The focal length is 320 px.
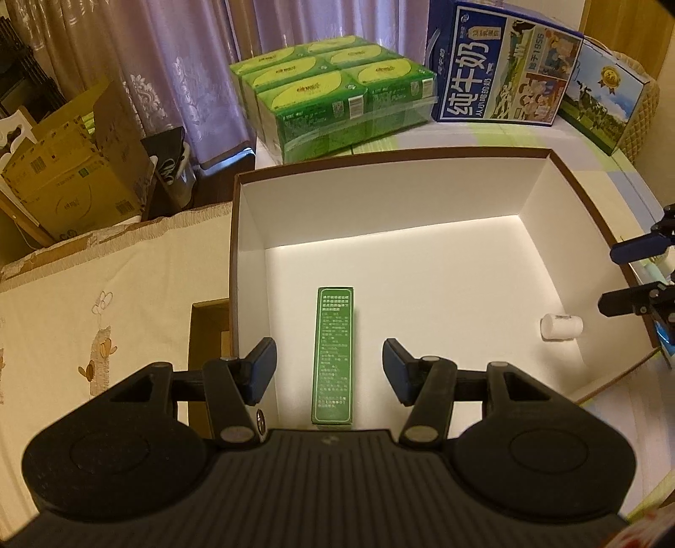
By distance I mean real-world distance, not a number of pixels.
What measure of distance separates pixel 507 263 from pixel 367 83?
0.303 meters

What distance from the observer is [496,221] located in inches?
14.37

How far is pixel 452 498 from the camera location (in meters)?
0.040

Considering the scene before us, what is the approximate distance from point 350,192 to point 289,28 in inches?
48.20

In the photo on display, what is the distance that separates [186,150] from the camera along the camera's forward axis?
51.45 inches

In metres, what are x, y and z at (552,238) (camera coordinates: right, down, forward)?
(0.265, -0.034, 0.305)

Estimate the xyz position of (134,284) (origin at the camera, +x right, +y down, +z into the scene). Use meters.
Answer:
(-0.491, 0.045, 0.679)

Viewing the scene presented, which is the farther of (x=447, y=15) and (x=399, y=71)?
(x=399, y=71)

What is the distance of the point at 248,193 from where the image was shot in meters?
0.278

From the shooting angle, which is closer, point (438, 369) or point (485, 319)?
point (438, 369)

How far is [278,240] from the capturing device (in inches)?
13.68

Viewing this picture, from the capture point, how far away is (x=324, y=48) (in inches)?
18.30

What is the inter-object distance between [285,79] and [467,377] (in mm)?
449

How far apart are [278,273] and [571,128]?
2.251ft

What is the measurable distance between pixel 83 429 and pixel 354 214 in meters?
0.308

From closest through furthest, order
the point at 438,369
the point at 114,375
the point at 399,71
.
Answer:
the point at 438,369
the point at 399,71
the point at 114,375

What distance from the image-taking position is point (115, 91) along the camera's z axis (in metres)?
0.686

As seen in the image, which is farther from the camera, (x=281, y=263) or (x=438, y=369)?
(x=281, y=263)

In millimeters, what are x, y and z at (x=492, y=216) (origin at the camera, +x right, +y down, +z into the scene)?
(211, -66, 367)

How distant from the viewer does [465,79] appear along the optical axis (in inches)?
15.96

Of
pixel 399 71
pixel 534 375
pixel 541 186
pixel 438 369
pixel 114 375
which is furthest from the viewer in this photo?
pixel 114 375

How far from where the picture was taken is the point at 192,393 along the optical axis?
8.9 centimetres

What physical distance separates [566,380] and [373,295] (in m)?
0.243
